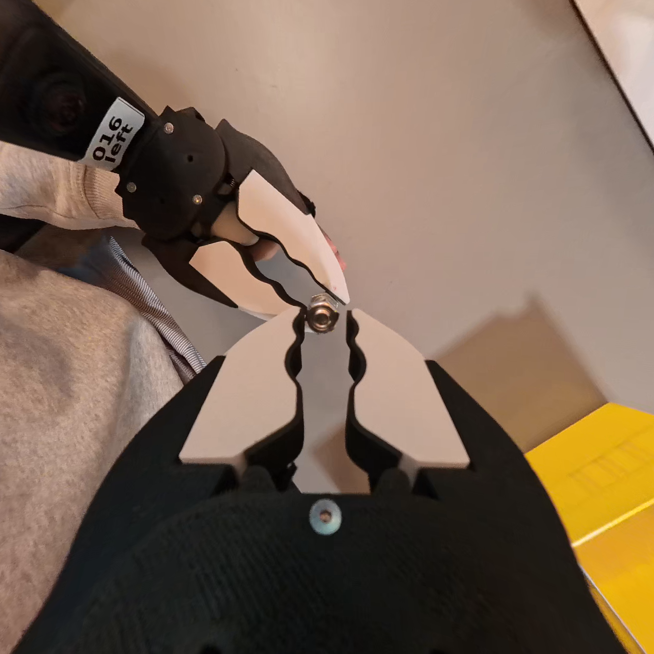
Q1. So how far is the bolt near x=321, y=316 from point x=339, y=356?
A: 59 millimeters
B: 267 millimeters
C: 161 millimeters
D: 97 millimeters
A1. C: 161 millimeters

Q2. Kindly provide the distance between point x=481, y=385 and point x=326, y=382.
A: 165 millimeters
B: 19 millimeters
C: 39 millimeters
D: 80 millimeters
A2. A: 165 millimeters

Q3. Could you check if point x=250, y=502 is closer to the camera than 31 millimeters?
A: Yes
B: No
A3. B: No

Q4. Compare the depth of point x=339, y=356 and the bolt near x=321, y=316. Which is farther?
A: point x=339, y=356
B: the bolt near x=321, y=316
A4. A: point x=339, y=356

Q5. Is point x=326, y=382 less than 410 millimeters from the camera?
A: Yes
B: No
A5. A: Yes

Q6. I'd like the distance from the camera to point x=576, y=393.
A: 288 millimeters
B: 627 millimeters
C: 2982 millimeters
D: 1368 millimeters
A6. A: 288 millimeters

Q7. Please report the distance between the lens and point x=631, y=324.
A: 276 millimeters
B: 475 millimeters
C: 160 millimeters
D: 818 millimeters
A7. A: 276 millimeters

